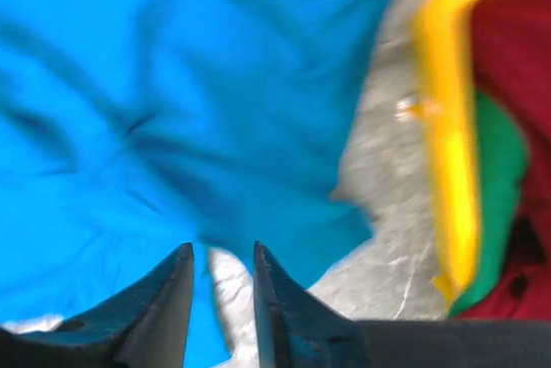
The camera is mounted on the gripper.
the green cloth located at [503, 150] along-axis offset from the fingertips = 6.4 cm
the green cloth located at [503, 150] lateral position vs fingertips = 13.6 cm to the right
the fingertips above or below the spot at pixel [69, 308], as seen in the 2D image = above
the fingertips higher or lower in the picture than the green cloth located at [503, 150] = lower
